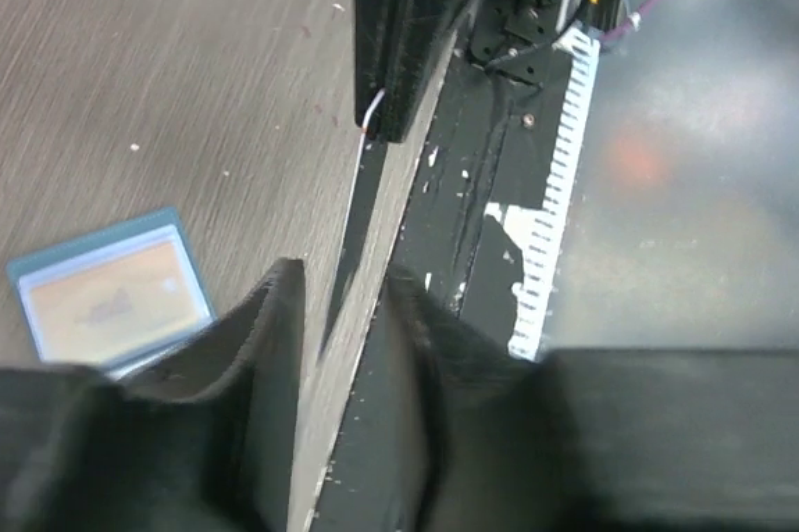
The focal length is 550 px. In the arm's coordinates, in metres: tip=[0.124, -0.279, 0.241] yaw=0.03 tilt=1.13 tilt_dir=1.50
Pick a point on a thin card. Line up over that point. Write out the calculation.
Thin card: at (350, 232)
Where the gripper would land: (271, 308)
Error right in the picture ≈ 0.054 m
Error up in the picture ≈ 0.053 m
Picture right, in the arm's axes = (cos(yaw), sin(yaw)) = (cos(0.03), sin(0.03)) = (1.000, 0.030)
Picture up, in the arm's axes = (-sin(yaw), cos(yaw)) = (-0.030, 1.000)
Move = error right · picture right + error up · picture up = 0.054 · (1.000, 0.030) + 0.053 · (-0.030, 1.000) = (0.052, 0.055) m
Target = tip + move = (0.124, -0.279) + (0.052, 0.055) = (0.176, -0.224) m
Distance to move = √(0.052² + 0.055²) = 0.076 m
Lined up before moving (within 0.02 m)? 0.076 ≥ 0.02, so no
